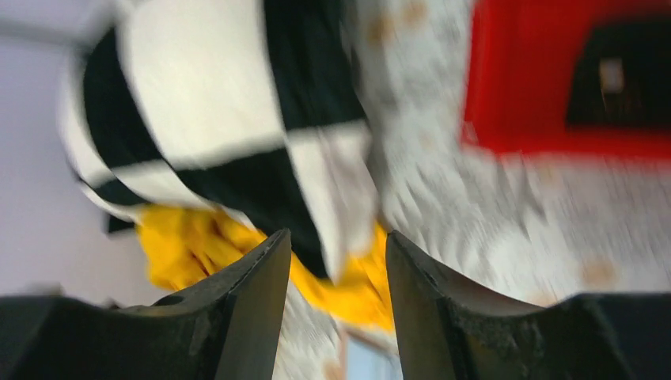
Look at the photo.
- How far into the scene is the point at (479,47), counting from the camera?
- Its depth is about 24.7 cm.
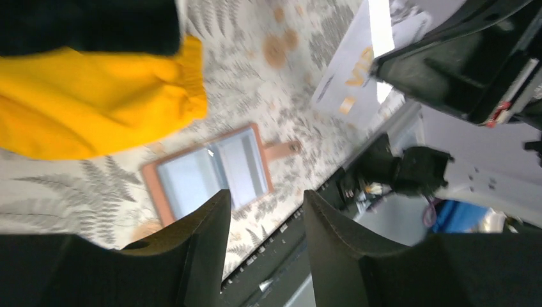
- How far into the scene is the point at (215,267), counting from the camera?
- Its depth is about 10.2 cm.
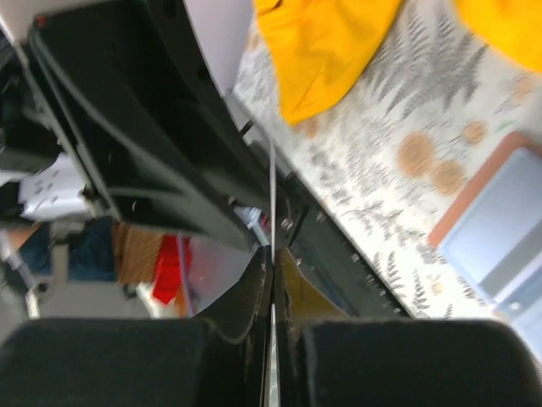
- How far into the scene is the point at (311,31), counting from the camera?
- Its depth is about 44.3 cm.
